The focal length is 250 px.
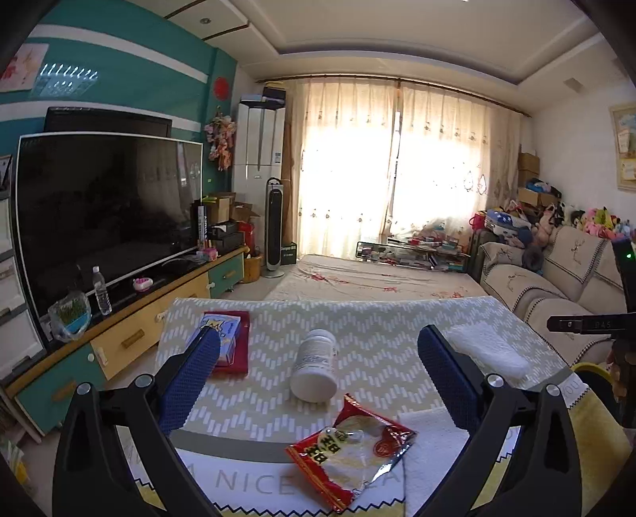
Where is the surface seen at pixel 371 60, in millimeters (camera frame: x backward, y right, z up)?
(-1863, 584, 2110)

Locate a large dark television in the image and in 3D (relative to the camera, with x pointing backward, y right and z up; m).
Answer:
(107, 215), at (-0.975, -1.159, 0.262)

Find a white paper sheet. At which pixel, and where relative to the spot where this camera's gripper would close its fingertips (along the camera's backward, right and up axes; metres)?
[429,449], offset (-0.029, 0.107, -0.141)

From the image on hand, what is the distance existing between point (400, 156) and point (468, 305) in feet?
8.154

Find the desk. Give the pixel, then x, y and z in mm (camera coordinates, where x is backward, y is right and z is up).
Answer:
(378, 318), at (-366, 97, -87)

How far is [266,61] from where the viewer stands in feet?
6.564

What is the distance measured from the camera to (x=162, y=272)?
1326mm

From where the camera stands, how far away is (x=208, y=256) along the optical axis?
166.1 centimetres

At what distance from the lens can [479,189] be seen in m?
2.336

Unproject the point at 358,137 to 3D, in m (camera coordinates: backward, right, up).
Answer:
(-2.482, 0.482, 1.406)

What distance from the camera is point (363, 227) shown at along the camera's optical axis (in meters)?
2.770

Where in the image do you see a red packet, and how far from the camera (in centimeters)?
[239, 342], 30.1 centimeters

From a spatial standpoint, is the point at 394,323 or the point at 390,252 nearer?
the point at 394,323

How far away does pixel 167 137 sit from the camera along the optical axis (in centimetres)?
136.0

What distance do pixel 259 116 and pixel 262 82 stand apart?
36.99 inches

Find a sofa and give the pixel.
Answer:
(557, 286)

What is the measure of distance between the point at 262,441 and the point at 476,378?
194 millimetres

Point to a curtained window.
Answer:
(398, 171)

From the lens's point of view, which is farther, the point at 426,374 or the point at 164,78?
the point at 164,78

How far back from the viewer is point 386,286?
1.893 meters

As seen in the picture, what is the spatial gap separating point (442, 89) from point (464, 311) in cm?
293.7

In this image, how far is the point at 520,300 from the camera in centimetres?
123.1

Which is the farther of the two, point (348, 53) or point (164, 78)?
point (348, 53)
